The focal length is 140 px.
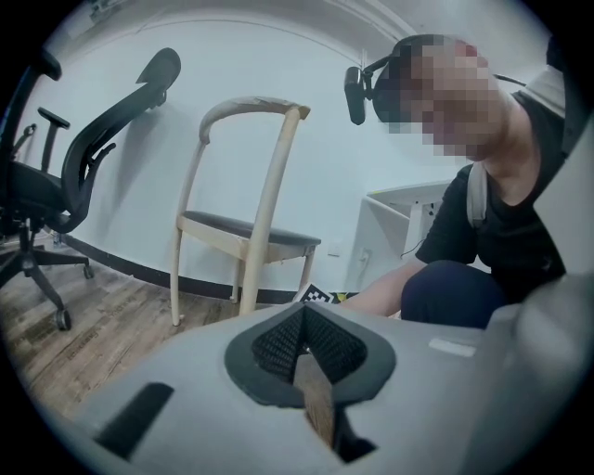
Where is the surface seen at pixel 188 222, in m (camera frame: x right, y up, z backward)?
(-0.301, 0.038, -0.321)

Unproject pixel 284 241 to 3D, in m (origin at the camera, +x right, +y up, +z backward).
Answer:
(-0.032, -0.012, -0.289)

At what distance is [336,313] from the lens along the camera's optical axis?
0.090 meters

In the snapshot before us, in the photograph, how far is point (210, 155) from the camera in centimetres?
57.1

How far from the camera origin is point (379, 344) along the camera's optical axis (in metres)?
0.051

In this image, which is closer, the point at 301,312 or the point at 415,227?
the point at 301,312

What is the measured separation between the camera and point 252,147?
0.634 meters

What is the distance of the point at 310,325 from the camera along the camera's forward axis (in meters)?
0.097

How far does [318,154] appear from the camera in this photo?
0.750 meters

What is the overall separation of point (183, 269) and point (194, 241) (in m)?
0.158

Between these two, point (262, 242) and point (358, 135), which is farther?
point (358, 135)

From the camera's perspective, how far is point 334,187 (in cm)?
80.1

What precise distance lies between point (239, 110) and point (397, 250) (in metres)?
1.328

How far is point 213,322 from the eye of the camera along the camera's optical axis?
0.461 metres

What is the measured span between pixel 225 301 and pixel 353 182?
101.7 cm

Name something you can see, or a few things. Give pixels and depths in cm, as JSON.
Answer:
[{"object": "whole chair", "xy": [246, 236], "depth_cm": 24.4}]

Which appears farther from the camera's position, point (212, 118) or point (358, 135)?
point (358, 135)

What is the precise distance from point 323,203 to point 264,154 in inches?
16.58
